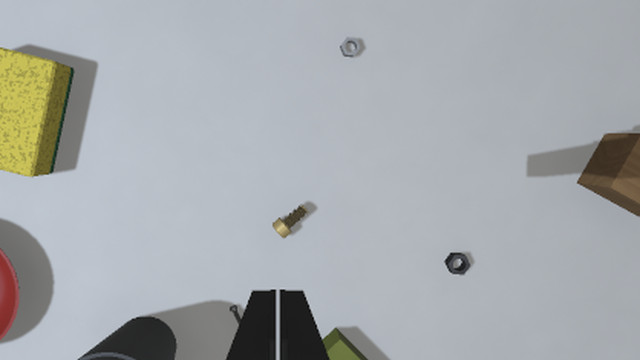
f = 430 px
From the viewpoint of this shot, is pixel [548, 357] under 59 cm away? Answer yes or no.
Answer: Yes.
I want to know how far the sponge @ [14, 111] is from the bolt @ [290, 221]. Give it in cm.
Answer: About 26 cm.
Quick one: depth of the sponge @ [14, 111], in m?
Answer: About 0.35 m.
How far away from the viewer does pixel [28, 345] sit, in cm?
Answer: About 40 cm.
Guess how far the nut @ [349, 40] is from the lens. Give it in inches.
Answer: About 16 in.
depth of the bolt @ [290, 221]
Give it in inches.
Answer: About 16 in.
